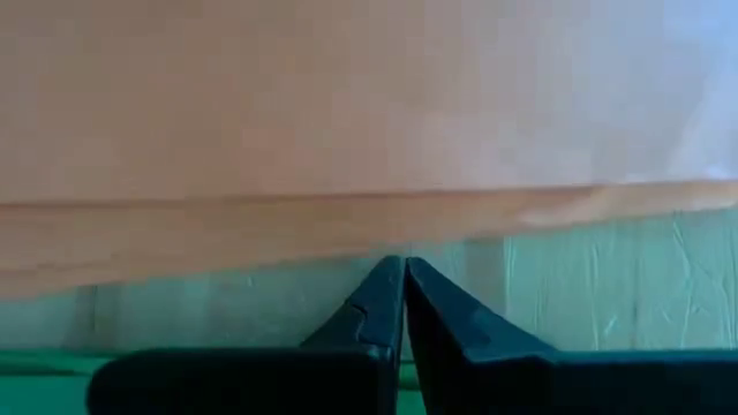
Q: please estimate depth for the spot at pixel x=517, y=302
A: 4.0 inches
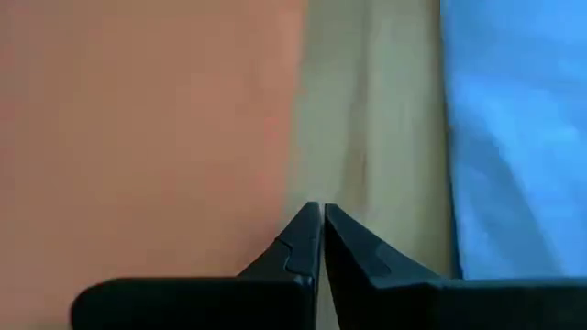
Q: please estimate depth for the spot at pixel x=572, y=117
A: 4.9 inches
